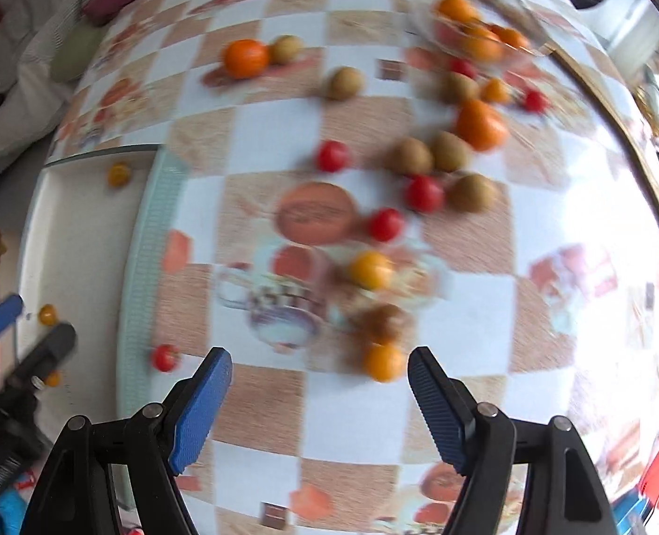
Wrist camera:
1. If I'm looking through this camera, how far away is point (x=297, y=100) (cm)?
Close to 19 centimeters.
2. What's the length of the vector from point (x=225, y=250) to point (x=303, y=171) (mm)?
About 72 millimeters apart.
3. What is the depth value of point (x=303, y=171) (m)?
Approximately 0.18 meters.
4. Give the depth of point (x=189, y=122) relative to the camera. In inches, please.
Roughly 8 inches.
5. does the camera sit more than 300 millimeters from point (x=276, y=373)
no
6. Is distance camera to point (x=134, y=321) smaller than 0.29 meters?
yes
